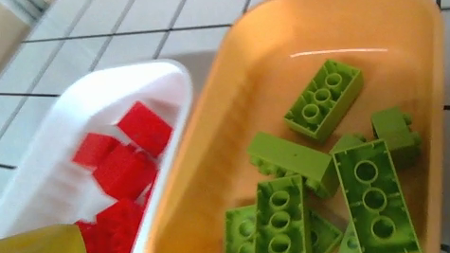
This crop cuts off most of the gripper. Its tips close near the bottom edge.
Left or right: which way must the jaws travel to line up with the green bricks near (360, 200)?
Right.

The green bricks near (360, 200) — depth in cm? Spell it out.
Twenty-one centimetres.

